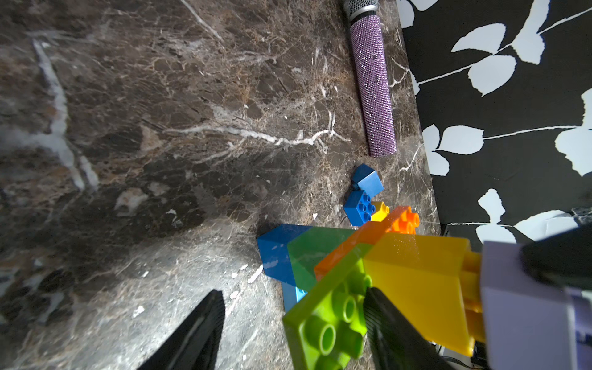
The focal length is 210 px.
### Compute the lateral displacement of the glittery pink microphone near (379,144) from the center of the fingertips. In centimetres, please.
right: 13.3cm

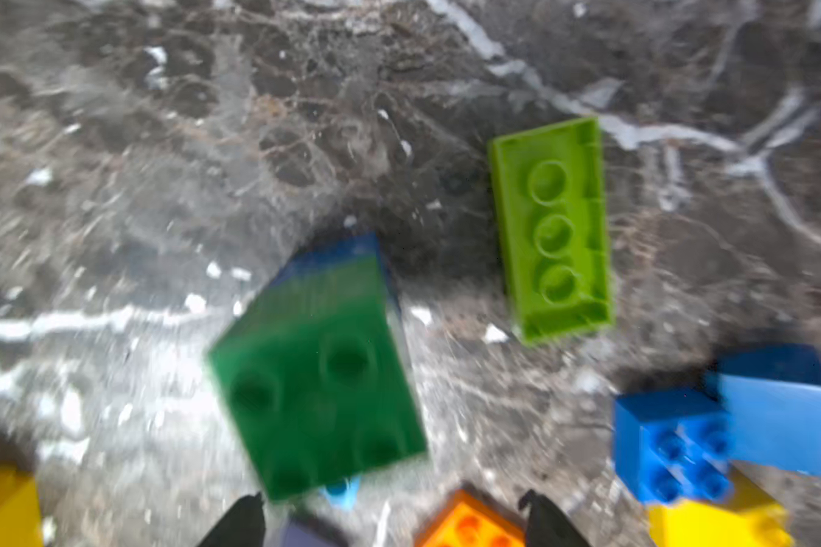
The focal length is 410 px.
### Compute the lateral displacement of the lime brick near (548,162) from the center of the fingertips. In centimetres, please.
right: 4.9cm

